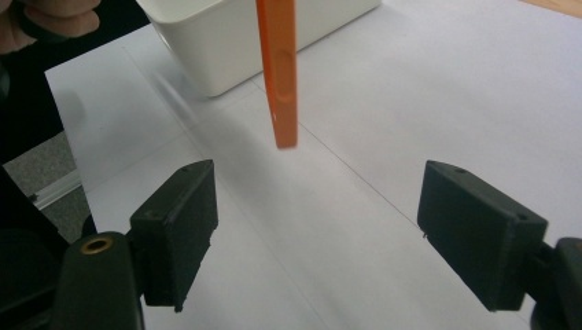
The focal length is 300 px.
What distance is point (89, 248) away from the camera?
64 mm

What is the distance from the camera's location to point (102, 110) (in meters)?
0.34

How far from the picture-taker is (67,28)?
0.18 m

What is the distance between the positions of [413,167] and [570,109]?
144 mm

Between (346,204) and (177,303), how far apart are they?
0.577 feet

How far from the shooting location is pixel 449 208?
8.7cm

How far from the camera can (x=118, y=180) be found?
11.09 inches

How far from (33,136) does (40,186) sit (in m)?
0.21

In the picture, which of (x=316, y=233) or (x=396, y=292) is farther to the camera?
(x=316, y=233)

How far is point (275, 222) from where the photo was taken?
233 mm

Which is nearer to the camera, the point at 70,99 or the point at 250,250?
the point at 250,250

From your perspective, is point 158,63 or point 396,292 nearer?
point 396,292

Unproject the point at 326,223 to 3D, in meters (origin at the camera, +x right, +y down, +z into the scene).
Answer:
(0.027, 0.044, 0.226)

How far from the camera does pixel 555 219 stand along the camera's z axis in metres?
0.20

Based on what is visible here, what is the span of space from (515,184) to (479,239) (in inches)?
7.33

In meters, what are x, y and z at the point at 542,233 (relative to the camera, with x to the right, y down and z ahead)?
(0.057, 0.015, 0.067)

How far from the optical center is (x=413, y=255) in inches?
8.00
